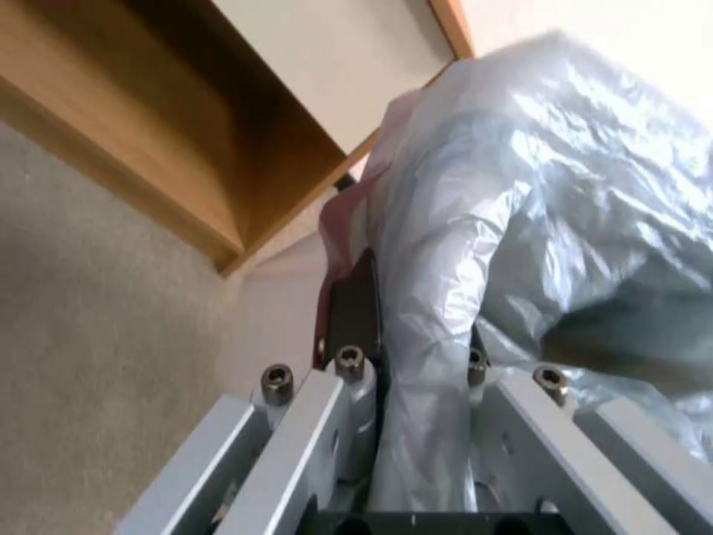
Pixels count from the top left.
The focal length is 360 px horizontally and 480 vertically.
(1) I want to know how far the spot at (143, 148) is from the camera.
1: 22.5 cm
2: 10.8 cm
3: 46.9 cm
Solution: 3
(2) Using depth, how far is the spot at (143, 148) from the spot at (73, 244)?
1: 7.0 cm
2: 12.1 cm
Solution: 2
(3) Depth of the spot at (33, 123) from the viewer?
1: 68.7 cm
2: 40.7 cm
Solution: 2
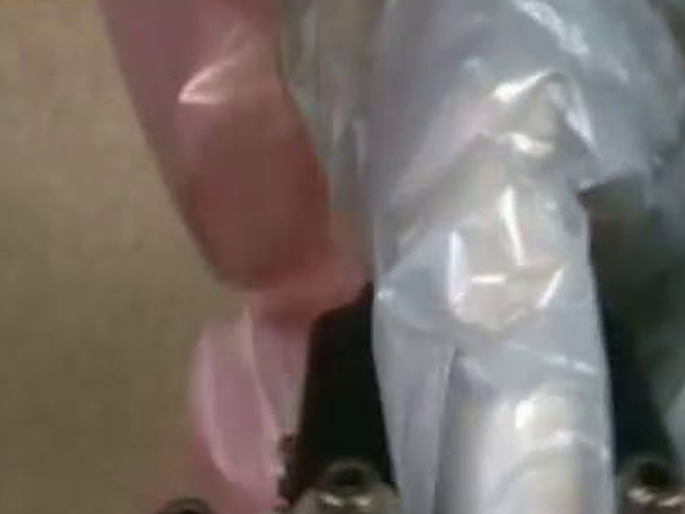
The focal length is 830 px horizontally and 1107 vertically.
(4) I want to know how far the spot at (66, 330) is from the camera.
1: 49.7 cm
2: 77.7 cm
3: 31.8 cm
Solution: 3
(5) Using depth, how far is the spot at (149, 472) from the spot at (44, 68)?
1: 13.3 cm
2: 25.6 cm
Solution: 1
(6) Depth of the spot at (75, 367) from the viewer?
1: 31.6 cm
2: 58.8 cm
Solution: 1
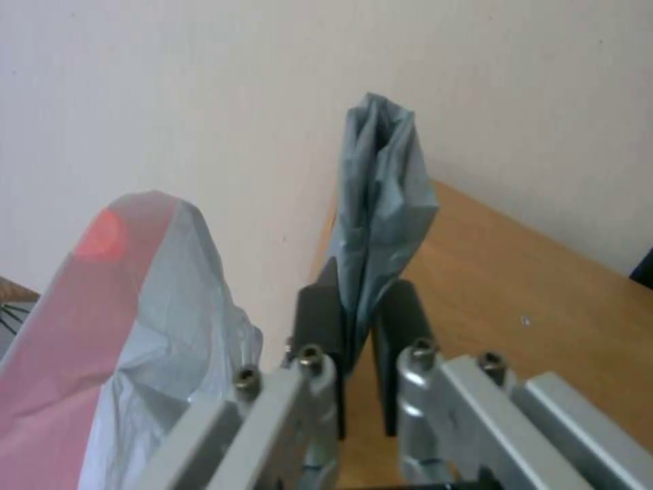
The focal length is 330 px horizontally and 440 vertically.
(7) I want to know how far the spot at (592, 28) is from the camera.
1: 35.6 cm
2: 22.1 cm
3: 57.3 cm
4: 13.7 cm
Solution: 1
(8) Using depth, how far is the spot at (365, 221) from the spot at (279, 312)?
1: 45.1 cm
2: 87.6 cm
3: 330.6 cm
4: 170.2 cm
Solution: 1
(9) Depth of the spot at (365, 221) from the viewer?
1: 2.4 cm
2: 5.1 cm
3: 10.8 cm
Solution: 3
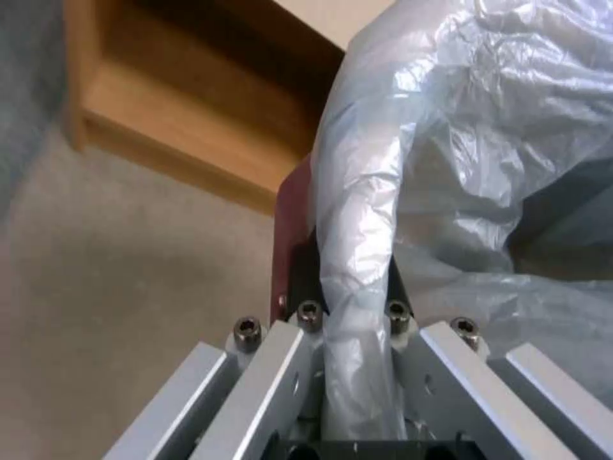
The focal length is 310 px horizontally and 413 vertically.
(10) I want to know how far the spot at (286, 39) is from the camera.
1: 37.4 cm
2: 21.4 cm
3: 65.4 cm
4: 114.4 cm
Solution: 3
(11) Using depth, how far is the spot at (286, 39) from the spot at (229, 180)?
1: 53.7 cm
2: 9.2 cm
3: 16.5 cm
4: 29.8 cm
Solution: 4
(12) Depth of the spot at (161, 39) from the viewer?
1: 14.7 cm
2: 27.2 cm
3: 93.0 cm
4: 50.3 cm
Solution: 4
